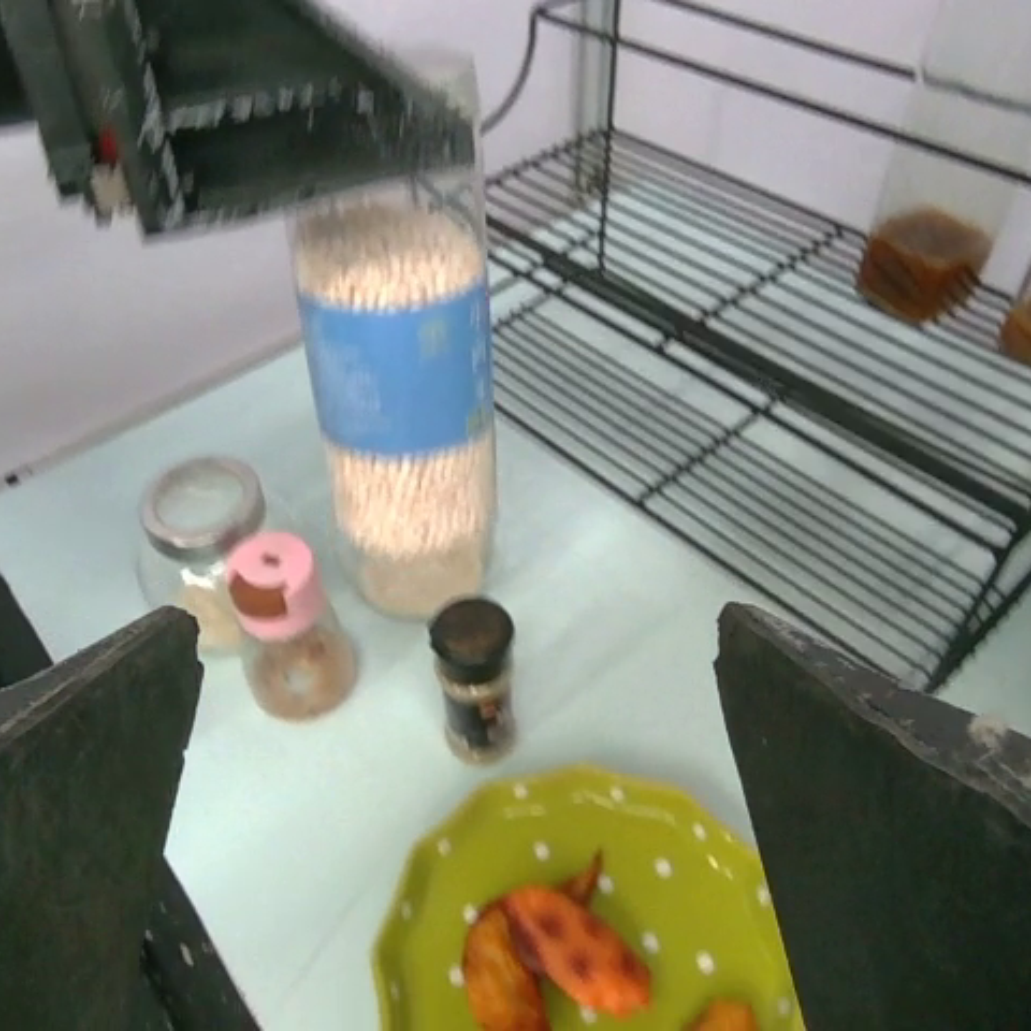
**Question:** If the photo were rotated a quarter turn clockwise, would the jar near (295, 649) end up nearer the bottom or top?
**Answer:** top

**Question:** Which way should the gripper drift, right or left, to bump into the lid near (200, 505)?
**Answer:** left

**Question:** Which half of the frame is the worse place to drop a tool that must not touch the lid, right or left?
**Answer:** left

